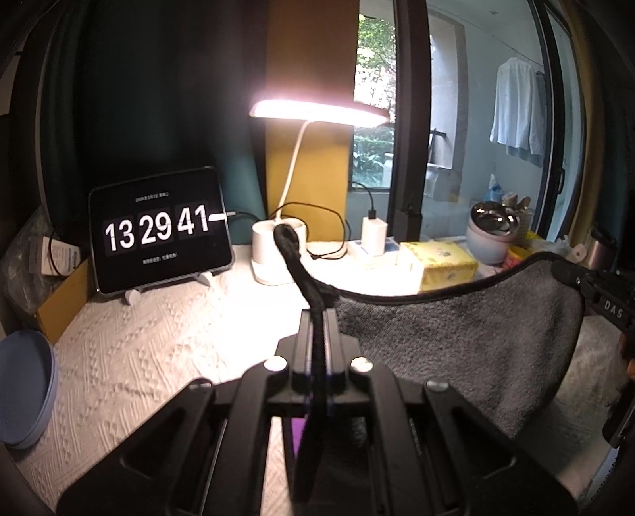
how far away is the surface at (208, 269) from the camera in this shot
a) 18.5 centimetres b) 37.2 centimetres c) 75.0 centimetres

b) 37.2 centimetres

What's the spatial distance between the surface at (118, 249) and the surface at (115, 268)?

3.1 centimetres

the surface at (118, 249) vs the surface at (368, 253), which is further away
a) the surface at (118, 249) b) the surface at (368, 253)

b) the surface at (368, 253)

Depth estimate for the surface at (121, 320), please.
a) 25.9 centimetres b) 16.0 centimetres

a) 25.9 centimetres

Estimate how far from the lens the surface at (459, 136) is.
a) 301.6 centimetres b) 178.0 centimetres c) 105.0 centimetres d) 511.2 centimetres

b) 178.0 centimetres

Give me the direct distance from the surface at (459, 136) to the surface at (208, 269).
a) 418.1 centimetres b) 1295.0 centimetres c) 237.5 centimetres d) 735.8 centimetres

c) 237.5 centimetres

